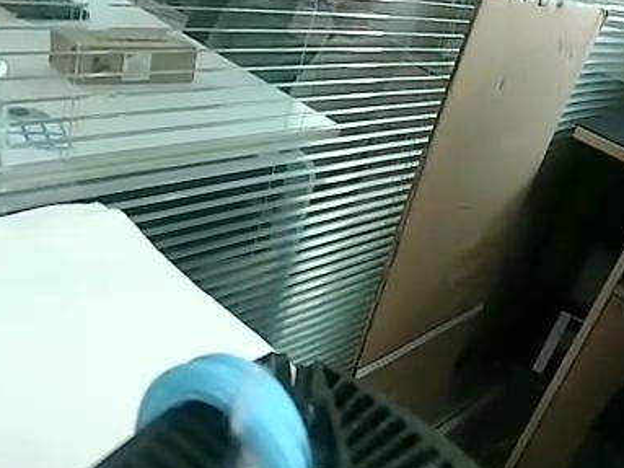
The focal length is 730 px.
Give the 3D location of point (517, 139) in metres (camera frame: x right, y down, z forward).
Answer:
(0.372, -0.171, 1.327)

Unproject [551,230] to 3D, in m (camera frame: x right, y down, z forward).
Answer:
(0.560, -0.008, 1.699)

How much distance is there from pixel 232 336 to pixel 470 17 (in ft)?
2.085

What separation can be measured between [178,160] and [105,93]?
0.449 feet

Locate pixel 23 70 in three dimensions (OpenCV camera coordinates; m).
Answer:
(-0.261, -0.147, 0.684)

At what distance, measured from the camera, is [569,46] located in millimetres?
1283

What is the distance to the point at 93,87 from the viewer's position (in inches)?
29.28

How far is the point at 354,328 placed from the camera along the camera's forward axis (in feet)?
4.275

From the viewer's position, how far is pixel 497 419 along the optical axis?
1.788 metres

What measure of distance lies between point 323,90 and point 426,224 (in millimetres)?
388

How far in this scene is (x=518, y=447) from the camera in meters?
1.307

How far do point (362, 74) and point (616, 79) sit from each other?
0.799m

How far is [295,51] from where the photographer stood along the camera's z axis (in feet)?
2.900

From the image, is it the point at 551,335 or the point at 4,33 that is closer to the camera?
the point at 4,33

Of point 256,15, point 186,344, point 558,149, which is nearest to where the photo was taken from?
point 186,344

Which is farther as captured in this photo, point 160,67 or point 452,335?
point 452,335

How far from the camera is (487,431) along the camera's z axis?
175.1 centimetres

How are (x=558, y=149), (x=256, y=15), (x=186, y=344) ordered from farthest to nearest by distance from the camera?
(x=558, y=149) > (x=256, y=15) > (x=186, y=344)

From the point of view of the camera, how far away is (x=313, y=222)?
3.560ft

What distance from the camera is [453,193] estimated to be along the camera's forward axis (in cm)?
126.7

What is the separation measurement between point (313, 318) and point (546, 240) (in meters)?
0.756

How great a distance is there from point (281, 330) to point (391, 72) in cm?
43.8

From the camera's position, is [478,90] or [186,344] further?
[478,90]
